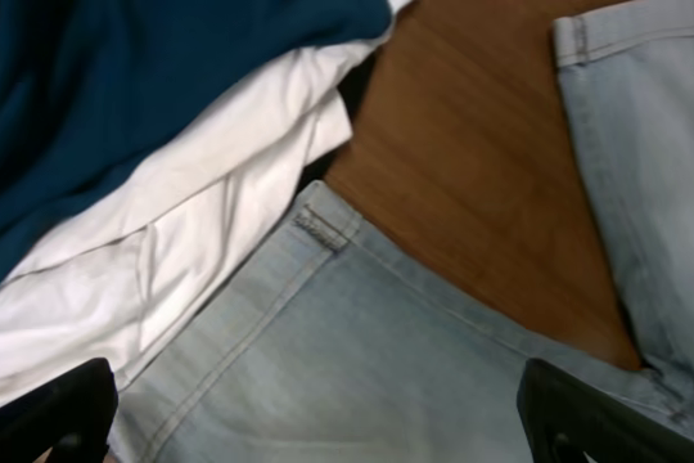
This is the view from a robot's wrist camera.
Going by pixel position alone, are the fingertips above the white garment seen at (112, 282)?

No.

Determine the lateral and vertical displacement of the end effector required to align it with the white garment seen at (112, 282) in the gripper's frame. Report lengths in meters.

Left 0.101 meters, down 0.039 meters.

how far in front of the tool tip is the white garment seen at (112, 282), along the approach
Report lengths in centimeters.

10.1 centimeters.

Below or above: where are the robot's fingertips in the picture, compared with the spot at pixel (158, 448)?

Above.

